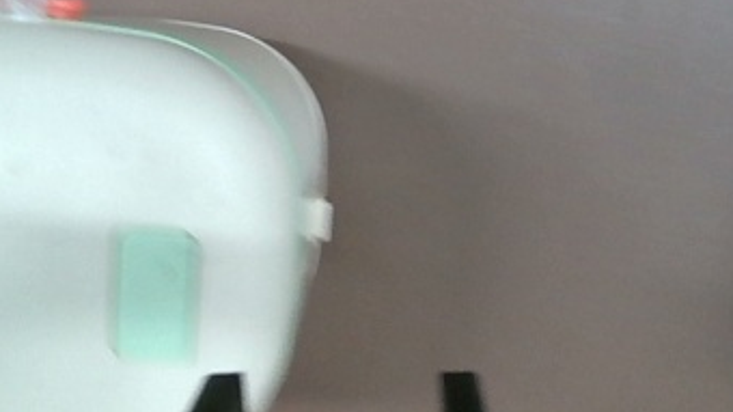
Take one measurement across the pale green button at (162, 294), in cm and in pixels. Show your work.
Physical size ≈ 2.5 cm
Opposite edges: (117, 292), (197, 296)
Size in pixels = √((197 − 117)² + (296 − 292)²) = 80 px
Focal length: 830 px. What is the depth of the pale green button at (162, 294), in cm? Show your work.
Depth = focal length × physical size / size in pixels = 830 × 2.5 / 80 = 25.9 cm
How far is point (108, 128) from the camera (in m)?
0.256
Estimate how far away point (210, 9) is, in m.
0.430
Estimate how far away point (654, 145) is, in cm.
43.5
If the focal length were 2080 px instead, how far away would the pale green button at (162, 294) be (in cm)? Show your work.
Depth = focal length × physical size / size in pixels = 2080 × 2.5 / 80 = 65.0 cm
